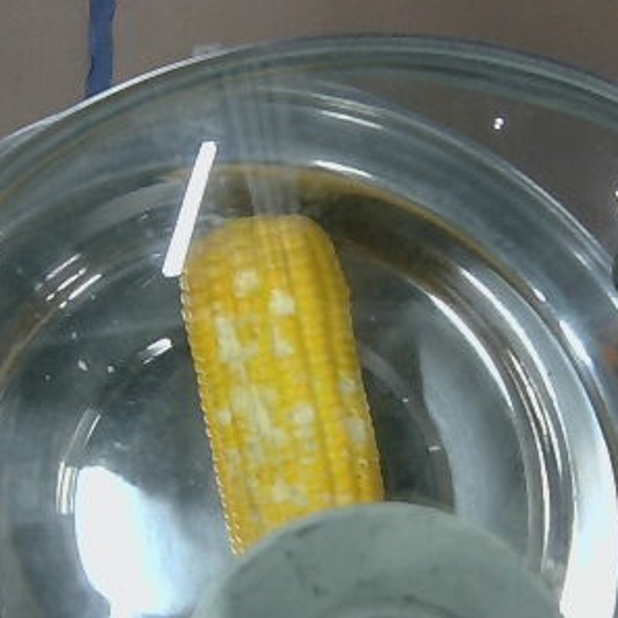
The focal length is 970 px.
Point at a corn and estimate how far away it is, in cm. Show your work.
Pixel: (263, 281)
Edge pixels: (201, 392), (358, 361)
Size in pixels = sqrt((358 - 201)^2 + (392 - 361)^2) = 160 px
Physical size ≈ 4.7 cm
Distance from the camera = focal length * physical size / size in pixels = 970 * 4.7 / 160 = 28.5 cm
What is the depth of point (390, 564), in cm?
15.6
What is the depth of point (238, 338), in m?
0.275
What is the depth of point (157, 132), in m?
0.237
